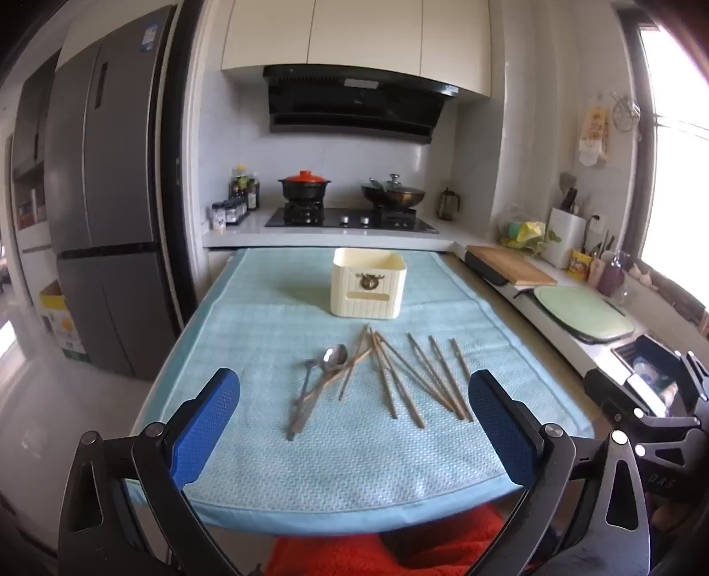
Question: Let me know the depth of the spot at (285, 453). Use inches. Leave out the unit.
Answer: 12.4

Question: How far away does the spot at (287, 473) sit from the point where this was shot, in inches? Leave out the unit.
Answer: 11.3

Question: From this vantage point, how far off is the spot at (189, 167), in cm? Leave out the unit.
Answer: 76.4

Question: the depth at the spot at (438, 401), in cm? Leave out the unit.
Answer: 41.8

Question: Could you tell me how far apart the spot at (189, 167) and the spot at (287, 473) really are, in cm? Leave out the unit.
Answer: 95.6

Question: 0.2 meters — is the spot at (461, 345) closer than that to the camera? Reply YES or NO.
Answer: NO

